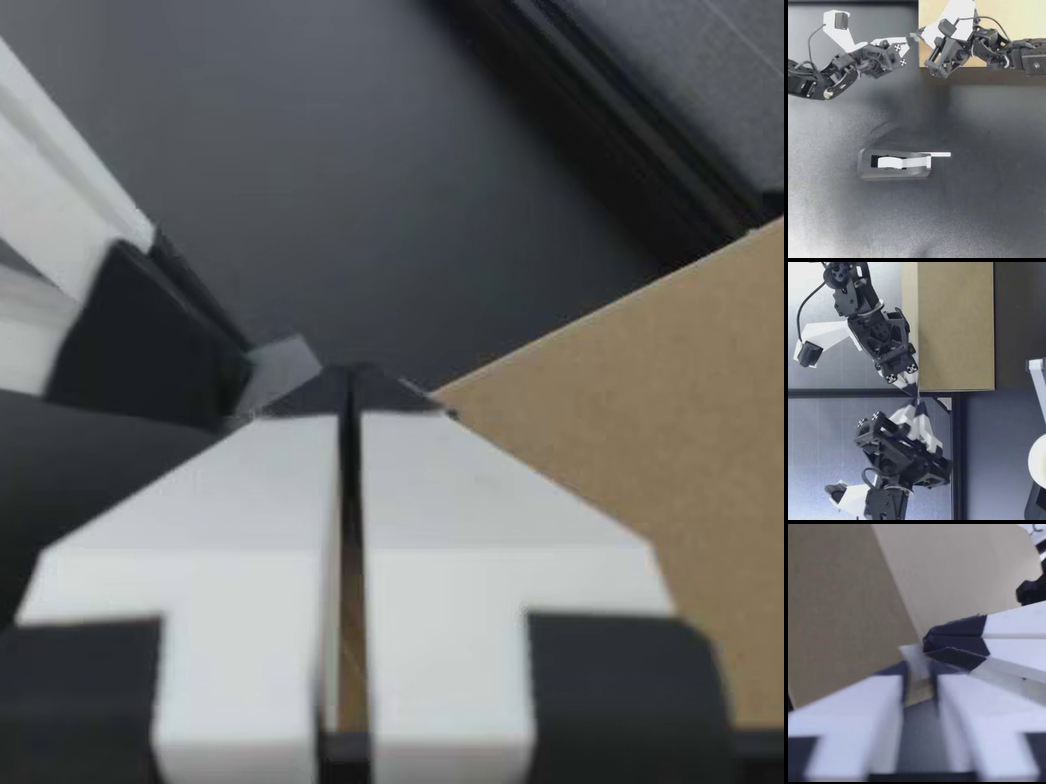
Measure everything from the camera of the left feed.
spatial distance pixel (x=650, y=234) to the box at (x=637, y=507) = 20 centimetres.
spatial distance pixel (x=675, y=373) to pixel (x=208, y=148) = 22 centimetres.
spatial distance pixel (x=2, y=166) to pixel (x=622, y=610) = 9 centimetres.
